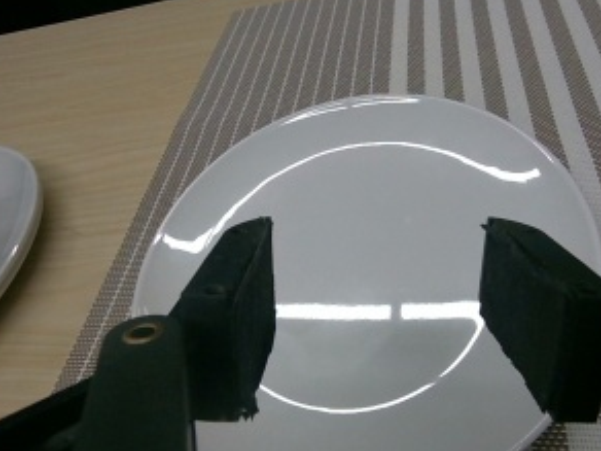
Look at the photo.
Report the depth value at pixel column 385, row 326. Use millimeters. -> About 185 mm
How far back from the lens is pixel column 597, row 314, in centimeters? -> About 6.4 cm
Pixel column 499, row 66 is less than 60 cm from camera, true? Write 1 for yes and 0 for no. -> 1
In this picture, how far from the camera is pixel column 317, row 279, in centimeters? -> About 21.1 cm
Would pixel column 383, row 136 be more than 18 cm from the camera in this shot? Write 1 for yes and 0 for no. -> 1
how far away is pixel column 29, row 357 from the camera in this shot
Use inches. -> About 9.3 in
